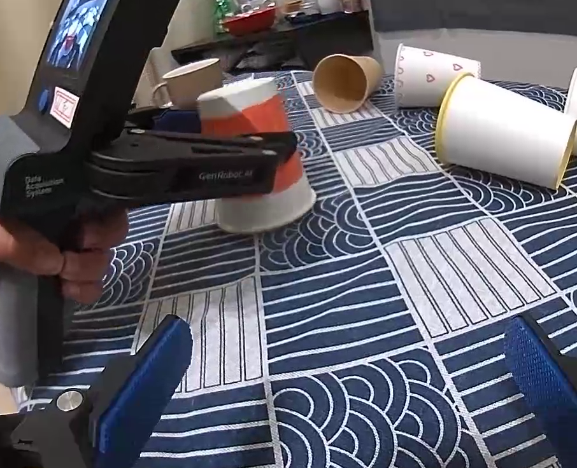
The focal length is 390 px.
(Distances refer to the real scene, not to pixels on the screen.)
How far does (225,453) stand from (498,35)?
41.72 inches

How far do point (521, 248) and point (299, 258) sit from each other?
0.432 ft

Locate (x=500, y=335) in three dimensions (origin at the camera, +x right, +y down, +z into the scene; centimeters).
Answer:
(9.4, 4.8, 15.5)

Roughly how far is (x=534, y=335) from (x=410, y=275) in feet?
0.370

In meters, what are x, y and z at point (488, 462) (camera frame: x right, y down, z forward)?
(0.068, 0.085, 0.111)

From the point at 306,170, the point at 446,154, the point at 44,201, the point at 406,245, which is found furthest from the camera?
the point at 306,170

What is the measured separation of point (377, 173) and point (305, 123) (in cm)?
15.7

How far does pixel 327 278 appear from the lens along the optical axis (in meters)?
0.218

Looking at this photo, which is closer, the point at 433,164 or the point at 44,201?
the point at 44,201

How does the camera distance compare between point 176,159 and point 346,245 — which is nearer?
point 176,159

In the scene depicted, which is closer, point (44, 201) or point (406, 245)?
point (44, 201)

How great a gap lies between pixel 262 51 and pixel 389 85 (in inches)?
29.20

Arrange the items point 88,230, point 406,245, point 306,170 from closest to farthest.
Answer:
1. point 88,230
2. point 406,245
3. point 306,170

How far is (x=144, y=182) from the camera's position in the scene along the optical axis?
5.62 inches

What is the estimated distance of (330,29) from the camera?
3.222 ft

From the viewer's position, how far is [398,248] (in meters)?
0.220

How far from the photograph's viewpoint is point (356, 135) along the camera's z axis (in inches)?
14.97

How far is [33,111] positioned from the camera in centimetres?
14.6

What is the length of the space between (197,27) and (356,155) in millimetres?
1288

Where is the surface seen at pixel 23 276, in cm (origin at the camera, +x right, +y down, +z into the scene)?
(-12.6, 2.2, 15.3)

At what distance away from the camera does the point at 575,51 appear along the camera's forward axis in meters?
0.683

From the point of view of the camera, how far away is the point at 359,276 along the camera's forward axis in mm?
210

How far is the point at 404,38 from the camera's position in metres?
1.017
